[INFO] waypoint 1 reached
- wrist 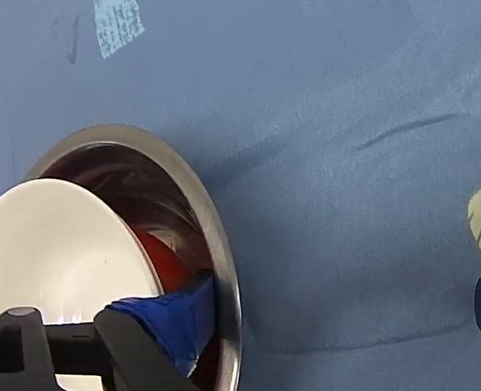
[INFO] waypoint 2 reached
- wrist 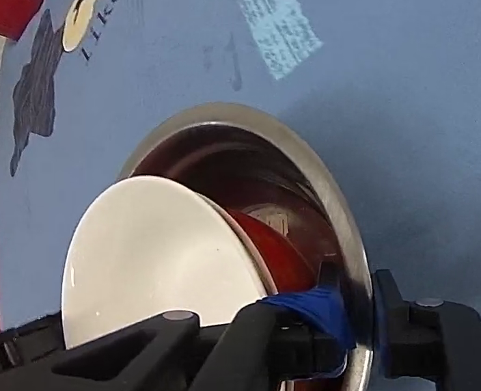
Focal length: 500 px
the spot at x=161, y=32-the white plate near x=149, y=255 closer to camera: The white plate near x=149, y=255
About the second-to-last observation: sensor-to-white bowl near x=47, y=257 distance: 181 mm
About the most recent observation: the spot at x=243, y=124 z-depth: 152 mm
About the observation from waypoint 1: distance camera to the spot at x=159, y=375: 73 mm
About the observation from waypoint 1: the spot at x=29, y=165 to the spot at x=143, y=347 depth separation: 220 mm
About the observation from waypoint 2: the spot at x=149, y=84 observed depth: 365 mm
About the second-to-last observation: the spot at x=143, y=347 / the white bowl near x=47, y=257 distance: 115 mm
